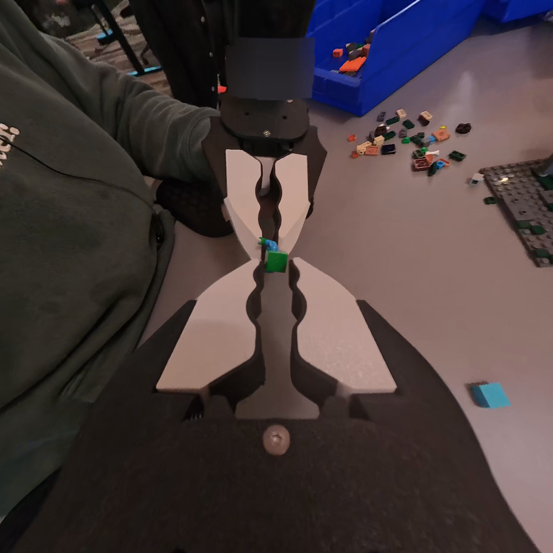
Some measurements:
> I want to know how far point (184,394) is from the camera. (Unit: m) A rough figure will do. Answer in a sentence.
In this image, the depth of point (184,394) is roughly 0.06 m.
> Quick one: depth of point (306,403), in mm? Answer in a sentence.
Point (306,403) is at a depth of 194 mm.
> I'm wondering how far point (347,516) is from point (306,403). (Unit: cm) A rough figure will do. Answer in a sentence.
Measured in 3D, the distance from point (306,403) to point (347,516) is 17 cm.
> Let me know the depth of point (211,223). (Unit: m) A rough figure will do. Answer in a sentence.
The camera is separated from point (211,223) by 0.30 m.
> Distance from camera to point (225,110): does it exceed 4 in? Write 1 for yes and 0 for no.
1
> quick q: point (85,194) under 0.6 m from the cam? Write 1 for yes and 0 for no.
1
